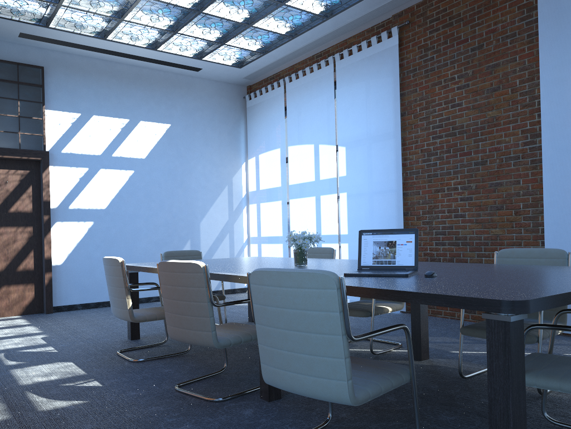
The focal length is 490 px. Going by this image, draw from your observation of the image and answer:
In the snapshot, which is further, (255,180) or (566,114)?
(255,180)

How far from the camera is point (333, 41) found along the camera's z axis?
24.7 ft

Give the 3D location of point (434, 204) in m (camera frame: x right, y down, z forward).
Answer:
(1.86, -0.37, 6.19)

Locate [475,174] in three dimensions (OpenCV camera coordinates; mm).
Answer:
(2202, -696, 5715)

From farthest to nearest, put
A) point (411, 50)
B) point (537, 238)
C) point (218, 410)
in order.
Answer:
point (411, 50)
point (537, 238)
point (218, 410)

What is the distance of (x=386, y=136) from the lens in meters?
6.69

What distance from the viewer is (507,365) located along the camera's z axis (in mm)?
1875

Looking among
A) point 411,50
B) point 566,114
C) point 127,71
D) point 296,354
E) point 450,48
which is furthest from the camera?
point 127,71

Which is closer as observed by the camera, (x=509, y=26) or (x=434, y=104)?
(x=509, y=26)

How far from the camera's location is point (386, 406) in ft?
9.99

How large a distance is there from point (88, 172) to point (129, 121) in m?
1.12

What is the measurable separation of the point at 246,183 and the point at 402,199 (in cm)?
390

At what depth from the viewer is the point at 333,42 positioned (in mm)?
7544

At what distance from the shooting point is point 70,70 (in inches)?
304

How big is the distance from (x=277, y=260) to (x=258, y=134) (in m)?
4.56

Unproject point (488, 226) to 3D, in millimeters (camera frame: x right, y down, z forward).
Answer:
(2303, -88, 5599)

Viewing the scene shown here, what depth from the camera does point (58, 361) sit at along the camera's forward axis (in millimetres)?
4433

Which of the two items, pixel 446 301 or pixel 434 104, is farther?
pixel 434 104

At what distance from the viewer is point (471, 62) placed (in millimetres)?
5733

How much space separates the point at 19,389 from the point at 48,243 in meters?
4.23

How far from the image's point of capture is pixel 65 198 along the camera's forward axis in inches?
301

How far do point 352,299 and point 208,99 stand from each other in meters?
4.60

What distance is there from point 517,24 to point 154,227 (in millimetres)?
6096
